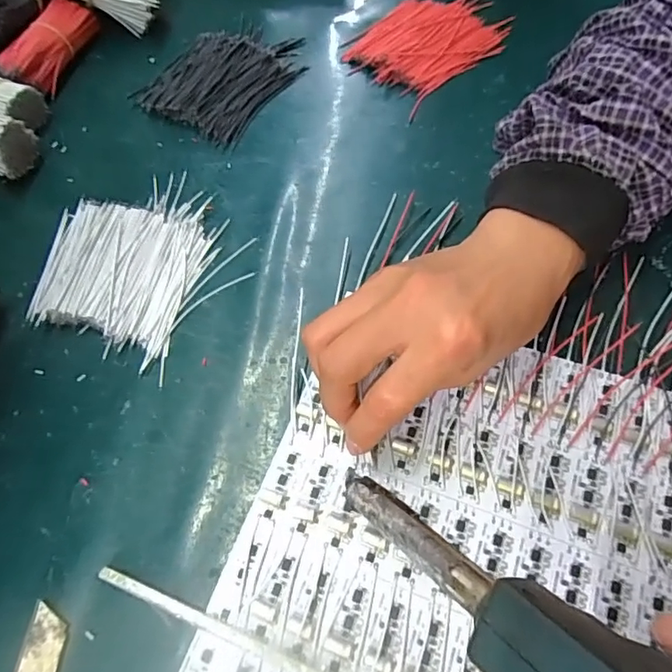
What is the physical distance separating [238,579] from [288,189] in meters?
0.237

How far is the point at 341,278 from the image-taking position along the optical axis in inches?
12.90

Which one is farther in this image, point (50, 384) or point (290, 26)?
point (290, 26)

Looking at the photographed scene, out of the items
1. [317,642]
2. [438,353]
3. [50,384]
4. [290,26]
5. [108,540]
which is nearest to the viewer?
[438,353]

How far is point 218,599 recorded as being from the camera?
0.255 meters

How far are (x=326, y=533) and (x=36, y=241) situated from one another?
266 mm

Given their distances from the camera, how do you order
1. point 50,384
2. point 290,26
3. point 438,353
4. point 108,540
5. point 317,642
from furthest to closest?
point 290,26, point 50,384, point 108,540, point 317,642, point 438,353

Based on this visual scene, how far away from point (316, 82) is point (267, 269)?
0.175m

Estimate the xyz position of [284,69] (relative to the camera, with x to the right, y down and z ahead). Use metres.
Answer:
(-0.040, -0.209, 0.404)

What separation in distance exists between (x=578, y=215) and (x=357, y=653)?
22.8 centimetres

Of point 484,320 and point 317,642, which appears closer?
point 484,320

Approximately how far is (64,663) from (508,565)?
0.206m

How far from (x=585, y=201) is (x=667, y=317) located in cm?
9.4

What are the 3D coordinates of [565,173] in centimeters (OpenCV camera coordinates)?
(11.5, -8.2, 26.2)

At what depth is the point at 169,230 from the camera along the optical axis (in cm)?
34.2

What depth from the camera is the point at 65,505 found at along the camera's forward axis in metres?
0.277

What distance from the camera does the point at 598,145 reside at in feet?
0.849

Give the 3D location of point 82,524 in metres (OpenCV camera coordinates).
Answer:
(-0.127, 0.094, 0.273)

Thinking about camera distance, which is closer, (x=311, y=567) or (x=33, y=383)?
(x=311, y=567)

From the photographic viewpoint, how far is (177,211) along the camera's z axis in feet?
1.169

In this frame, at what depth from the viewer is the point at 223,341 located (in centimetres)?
31.3

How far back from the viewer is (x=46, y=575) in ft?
0.863

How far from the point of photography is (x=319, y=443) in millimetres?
283
